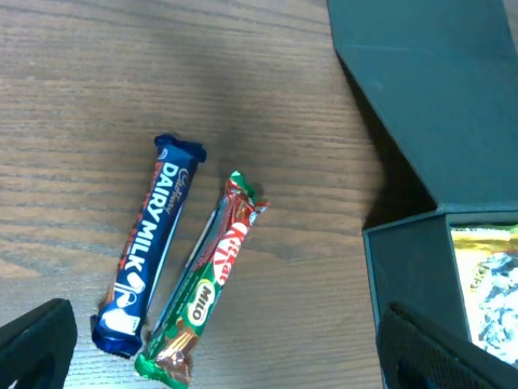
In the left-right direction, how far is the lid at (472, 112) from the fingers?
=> Right 19.3 centimetres.
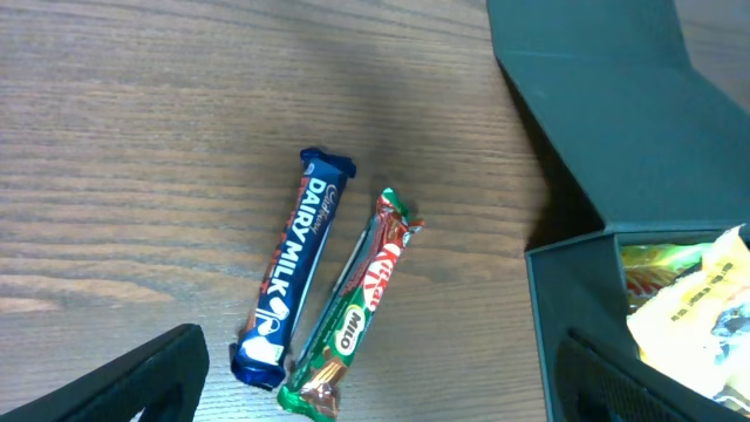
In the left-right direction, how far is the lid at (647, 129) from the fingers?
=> Right 19.4 centimetres.
